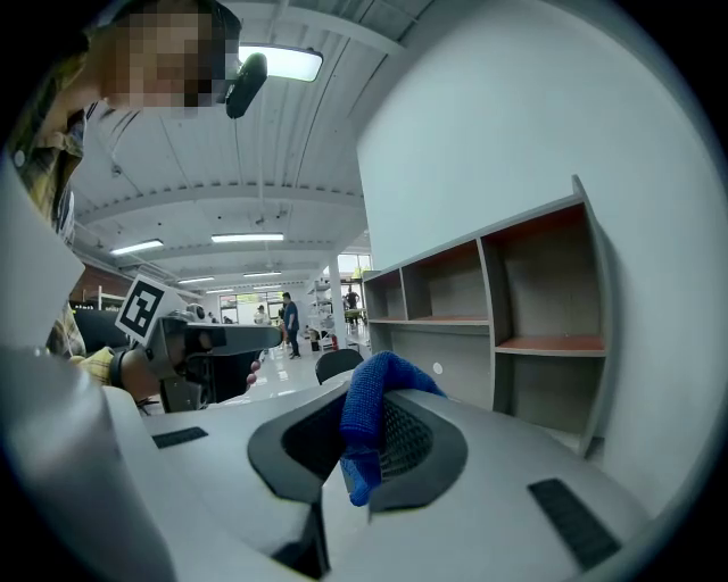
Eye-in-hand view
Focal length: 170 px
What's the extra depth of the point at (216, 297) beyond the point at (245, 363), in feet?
12.9 ft

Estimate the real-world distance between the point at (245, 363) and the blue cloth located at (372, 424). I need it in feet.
0.7 ft

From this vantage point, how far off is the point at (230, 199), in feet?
5.7 ft

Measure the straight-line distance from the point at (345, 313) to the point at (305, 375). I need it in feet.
6.2 ft

